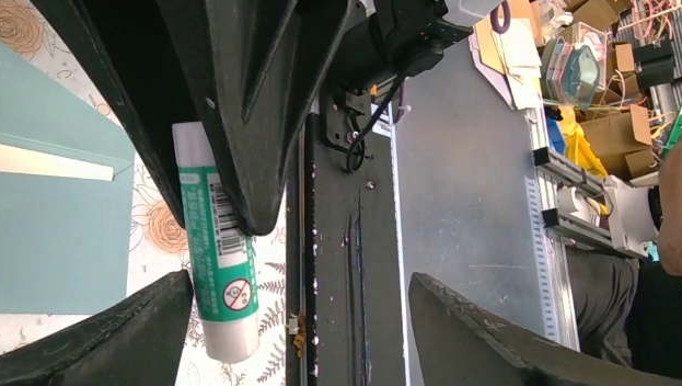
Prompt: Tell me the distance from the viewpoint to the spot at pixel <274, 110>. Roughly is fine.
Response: Roughly 14 cm

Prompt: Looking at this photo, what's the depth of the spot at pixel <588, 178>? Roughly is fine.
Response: Roughly 95 cm

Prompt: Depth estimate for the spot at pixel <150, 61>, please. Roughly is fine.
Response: Roughly 13 cm

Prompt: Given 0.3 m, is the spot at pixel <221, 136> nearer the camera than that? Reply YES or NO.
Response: YES

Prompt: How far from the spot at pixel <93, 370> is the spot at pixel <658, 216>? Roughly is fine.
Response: Roughly 109 cm

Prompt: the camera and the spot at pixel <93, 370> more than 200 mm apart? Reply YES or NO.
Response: NO

